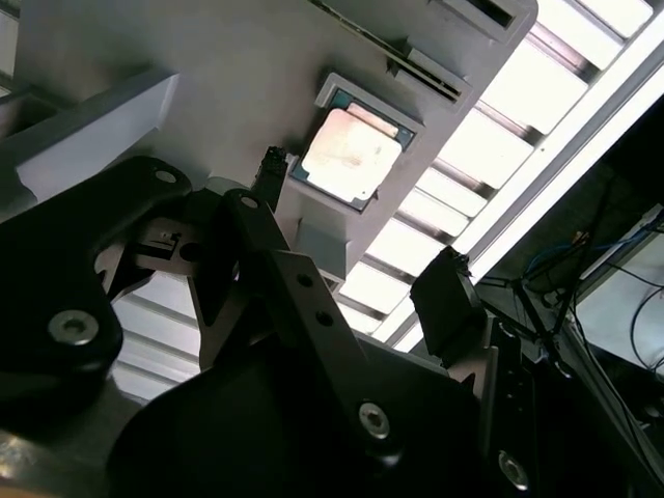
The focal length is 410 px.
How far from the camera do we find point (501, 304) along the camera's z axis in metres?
1.298

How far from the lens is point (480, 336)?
0.115 meters

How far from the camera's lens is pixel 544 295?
4.244 feet

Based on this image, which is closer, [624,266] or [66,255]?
[66,255]

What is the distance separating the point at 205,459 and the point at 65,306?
0.101ft

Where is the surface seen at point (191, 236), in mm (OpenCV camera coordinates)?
(-34, -3, 102)

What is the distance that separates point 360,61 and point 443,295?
0.427ft

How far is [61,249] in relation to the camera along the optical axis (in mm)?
70

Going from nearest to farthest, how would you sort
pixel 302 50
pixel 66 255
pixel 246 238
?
1. pixel 66 255
2. pixel 246 238
3. pixel 302 50

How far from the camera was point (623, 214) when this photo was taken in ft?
3.880

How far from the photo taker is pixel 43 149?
121mm

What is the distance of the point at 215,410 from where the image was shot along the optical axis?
62 mm

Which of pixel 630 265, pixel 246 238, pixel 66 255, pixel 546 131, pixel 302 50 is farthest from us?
pixel 630 265

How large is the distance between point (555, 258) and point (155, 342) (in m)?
1.168

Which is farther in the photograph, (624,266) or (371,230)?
(624,266)

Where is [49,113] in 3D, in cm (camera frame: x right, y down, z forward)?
(-14.7, -7.0, 21.4)

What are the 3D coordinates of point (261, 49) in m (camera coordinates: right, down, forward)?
(-0.034, -0.098, 0.204)

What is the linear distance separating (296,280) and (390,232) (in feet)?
0.625

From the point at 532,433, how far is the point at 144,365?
0.343m

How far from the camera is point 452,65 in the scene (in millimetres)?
204

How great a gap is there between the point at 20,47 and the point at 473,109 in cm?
23.8

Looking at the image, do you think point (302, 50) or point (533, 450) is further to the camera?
point (302, 50)

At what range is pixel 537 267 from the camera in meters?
1.215
